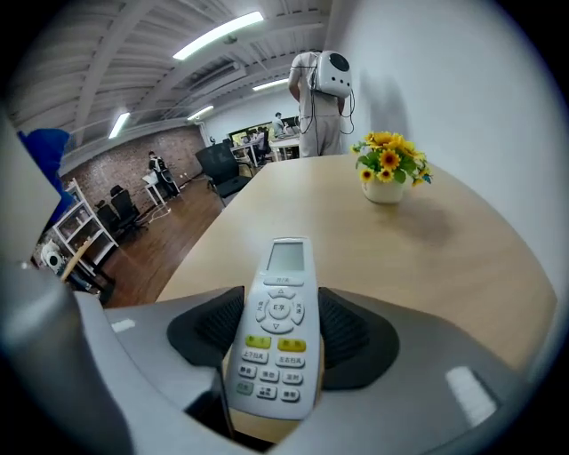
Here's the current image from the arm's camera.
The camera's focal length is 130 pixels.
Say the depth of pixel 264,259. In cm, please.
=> 12.1
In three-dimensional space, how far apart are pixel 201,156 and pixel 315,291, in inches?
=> 75.8
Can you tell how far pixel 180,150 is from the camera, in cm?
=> 371.4
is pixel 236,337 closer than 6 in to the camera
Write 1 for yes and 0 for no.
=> 1
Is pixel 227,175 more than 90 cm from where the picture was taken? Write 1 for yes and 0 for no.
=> 1
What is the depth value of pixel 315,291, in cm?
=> 9.6
